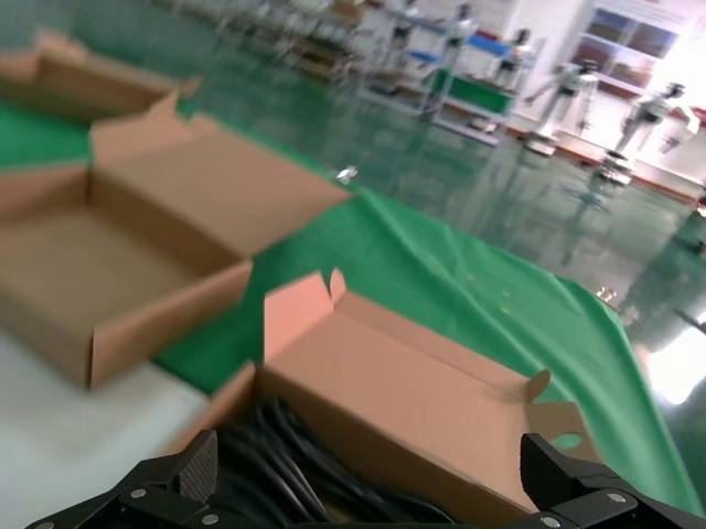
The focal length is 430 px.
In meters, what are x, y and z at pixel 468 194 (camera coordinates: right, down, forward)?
(0.874, -0.554, 3.338)

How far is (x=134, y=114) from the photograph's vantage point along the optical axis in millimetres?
681

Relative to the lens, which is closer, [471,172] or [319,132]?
[319,132]

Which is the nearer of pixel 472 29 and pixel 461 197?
pixel 461 197

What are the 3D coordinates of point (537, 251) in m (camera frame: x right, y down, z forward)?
(1.201, -0.094, 2.832)

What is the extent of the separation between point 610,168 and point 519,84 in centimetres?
132.7

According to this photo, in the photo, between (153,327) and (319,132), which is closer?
(153,327)

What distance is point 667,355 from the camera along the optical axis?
220.6 cm

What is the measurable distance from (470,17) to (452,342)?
4.995 m

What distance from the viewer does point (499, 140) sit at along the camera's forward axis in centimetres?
488.1

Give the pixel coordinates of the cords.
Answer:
(371,484)

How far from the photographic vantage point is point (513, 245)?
2782 mm

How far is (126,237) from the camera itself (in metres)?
0.486

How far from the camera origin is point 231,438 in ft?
0.902

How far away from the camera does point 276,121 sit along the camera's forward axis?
3.293 m

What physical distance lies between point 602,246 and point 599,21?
2.689 metres

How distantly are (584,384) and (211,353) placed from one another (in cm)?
46.7

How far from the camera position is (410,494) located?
1.039 feet
